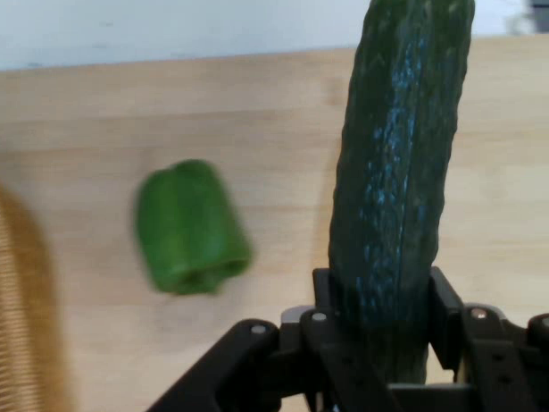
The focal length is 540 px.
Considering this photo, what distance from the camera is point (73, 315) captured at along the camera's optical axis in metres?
0.397

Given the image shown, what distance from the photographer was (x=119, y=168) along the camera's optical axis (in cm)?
41.3

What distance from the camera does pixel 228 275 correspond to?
36.7 centimetres

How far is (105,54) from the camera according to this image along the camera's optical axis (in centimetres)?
43.7

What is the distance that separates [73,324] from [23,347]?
35 millimetres

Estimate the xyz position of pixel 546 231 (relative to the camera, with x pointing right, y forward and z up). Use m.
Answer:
(0.171, 0.341, -0.016)

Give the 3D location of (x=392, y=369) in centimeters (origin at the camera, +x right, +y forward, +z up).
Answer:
(3.4, 15.7, -4.7)

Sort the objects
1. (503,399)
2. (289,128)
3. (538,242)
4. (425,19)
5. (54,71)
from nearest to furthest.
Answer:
(503,399) → (425,19) → (538,242) → (289,128) → (54,71)

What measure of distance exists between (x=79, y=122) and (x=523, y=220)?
0.330m

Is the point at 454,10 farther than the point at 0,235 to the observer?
No

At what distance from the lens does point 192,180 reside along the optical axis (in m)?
0.331

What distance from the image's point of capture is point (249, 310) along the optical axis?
1.218 feet

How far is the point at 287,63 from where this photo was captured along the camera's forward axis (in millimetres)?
398

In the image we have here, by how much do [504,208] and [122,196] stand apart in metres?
0.269

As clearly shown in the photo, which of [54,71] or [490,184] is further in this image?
[54,71]

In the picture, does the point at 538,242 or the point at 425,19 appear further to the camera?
the point at 538,242

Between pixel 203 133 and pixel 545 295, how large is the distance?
0.255 metres

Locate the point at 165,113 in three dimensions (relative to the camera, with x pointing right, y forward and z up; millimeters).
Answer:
(-83, 413, 71)

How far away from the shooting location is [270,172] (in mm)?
386

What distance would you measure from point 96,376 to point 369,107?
31.6 centimetres

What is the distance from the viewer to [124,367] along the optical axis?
38.2cm

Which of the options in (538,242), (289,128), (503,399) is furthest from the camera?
(289,128)

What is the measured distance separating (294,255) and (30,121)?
240 mm
